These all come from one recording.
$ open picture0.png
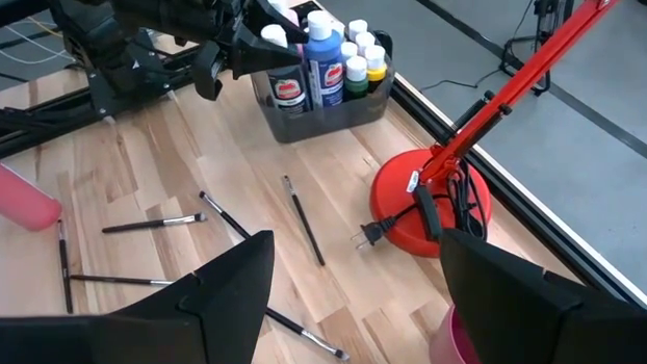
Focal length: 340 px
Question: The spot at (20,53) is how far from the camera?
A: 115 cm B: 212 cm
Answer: B

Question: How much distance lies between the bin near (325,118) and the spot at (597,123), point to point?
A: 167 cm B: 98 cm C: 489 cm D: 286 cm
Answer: A

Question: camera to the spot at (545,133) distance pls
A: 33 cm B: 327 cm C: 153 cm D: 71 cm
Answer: C

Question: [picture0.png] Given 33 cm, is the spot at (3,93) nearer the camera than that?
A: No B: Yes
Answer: A

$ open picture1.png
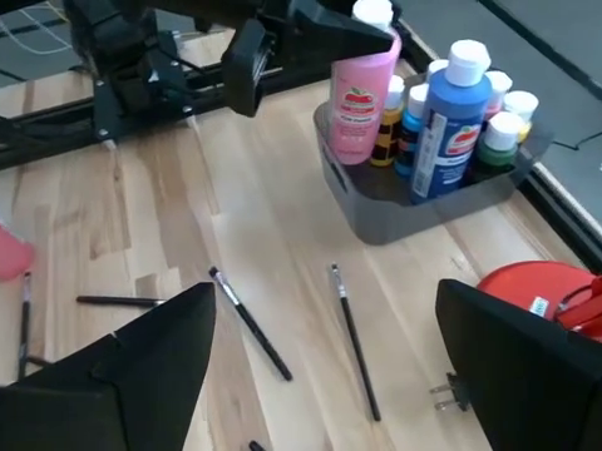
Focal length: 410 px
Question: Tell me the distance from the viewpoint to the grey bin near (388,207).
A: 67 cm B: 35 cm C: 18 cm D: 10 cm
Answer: B

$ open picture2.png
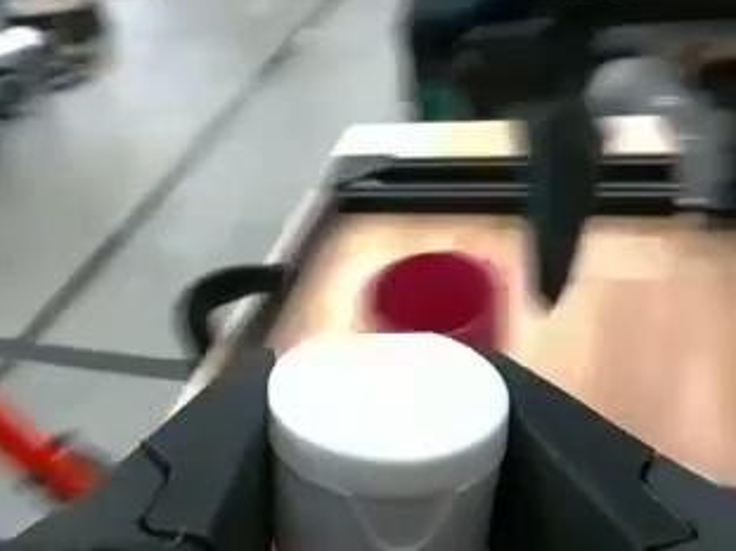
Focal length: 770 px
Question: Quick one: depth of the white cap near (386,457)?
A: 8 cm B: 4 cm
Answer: A

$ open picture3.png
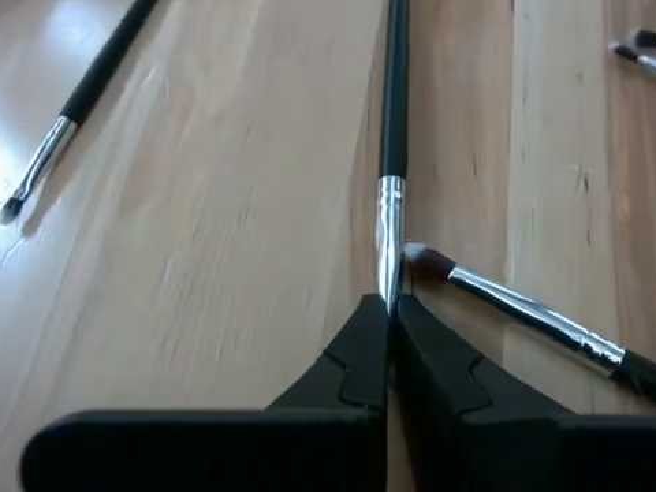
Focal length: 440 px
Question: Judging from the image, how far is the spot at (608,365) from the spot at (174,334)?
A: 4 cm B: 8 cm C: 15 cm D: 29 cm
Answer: B

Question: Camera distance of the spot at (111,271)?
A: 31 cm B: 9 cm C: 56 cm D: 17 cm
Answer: B

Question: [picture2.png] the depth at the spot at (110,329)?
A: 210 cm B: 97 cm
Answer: A

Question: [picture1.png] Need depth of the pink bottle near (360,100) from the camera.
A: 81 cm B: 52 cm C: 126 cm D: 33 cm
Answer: D

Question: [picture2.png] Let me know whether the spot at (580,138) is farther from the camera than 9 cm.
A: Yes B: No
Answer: A

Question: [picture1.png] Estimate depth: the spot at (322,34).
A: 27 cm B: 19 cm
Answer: A

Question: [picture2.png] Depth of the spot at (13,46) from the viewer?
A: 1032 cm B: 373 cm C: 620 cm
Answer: B

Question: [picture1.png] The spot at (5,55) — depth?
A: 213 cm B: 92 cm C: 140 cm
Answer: A

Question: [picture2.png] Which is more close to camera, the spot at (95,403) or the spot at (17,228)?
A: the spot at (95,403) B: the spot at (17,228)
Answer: A

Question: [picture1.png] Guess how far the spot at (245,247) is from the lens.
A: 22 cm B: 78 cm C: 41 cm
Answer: C

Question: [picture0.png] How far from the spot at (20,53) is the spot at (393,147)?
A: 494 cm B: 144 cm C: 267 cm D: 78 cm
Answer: C

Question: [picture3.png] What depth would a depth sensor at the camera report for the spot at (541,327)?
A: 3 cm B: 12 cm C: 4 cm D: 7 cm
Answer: D

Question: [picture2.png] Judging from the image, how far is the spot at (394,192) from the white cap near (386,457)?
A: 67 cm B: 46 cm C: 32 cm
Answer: A

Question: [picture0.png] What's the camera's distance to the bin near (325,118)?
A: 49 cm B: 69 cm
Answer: A

